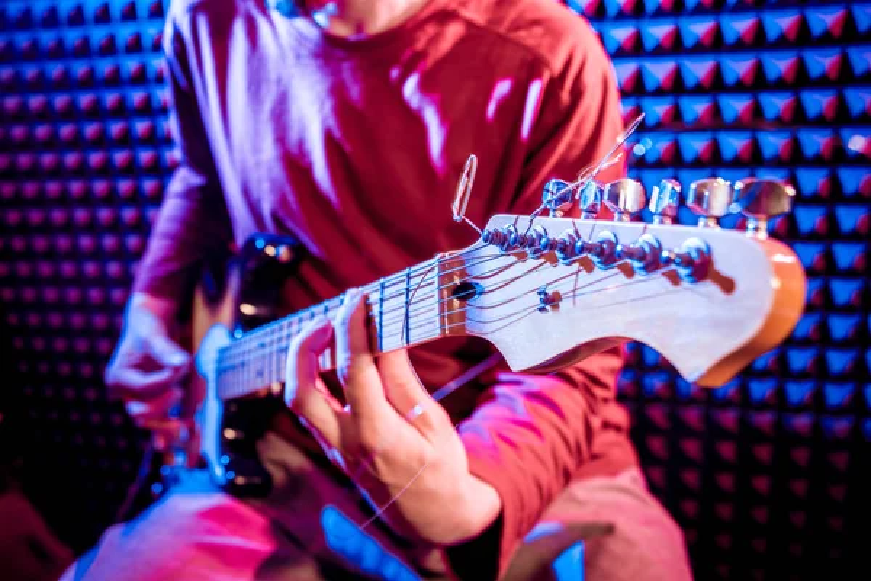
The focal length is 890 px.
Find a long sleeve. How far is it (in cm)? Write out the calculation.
Pixel: (575, 395)
Edge pixels: (501, 570), (597, 47)
Size in the image = sqrt((597 - 501)^2 + (570 - 47)^2) = 532 px
Physical size ≈ 43.7 cm
Distance = focal length * physical size / size in the image = 890 * 43.7 / 532 = 73.1 cm
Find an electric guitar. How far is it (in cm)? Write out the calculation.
Pixel: (523, 299)
Edge pixels: (196, 365), (784, 247)
Size in the image = sqrt((784 - 196)^2 + (365 - 247)^2) = 600 px
Physical size ≈ 36.9 cm
Distance = focal length * physical size / size in the image = 890 * 36.9 / 600 = 54.7 cm
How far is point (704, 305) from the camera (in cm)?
47.3
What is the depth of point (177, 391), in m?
1.070
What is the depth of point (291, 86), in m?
0.866
